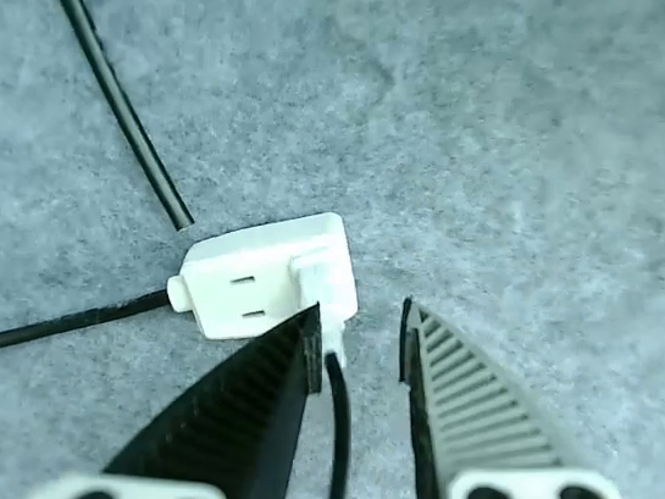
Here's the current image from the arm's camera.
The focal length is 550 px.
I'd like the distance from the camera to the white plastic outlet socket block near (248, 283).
0.161 metres.
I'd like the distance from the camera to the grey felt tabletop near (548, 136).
0.161 metres.
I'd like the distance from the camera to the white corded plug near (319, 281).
0.146 metres.
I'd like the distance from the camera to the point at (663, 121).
0.160 metres.
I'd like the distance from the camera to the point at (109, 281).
0.178 metres.
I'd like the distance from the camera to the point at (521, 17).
0.147 metres.
